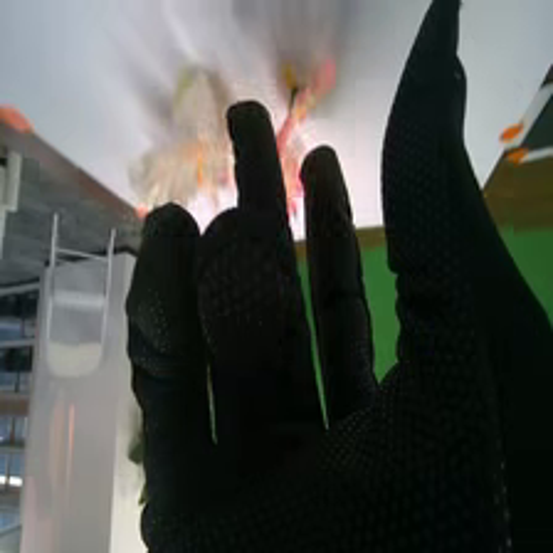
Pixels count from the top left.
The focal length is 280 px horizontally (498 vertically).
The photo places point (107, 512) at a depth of 242 cm.
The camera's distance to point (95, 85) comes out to 15 cm.
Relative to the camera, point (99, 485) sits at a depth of 245 cm.
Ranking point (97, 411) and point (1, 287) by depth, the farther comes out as point (1, 287).
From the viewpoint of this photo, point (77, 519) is 243 cm away.
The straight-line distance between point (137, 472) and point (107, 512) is 32 cm.
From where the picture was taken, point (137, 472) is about 271 cm away.
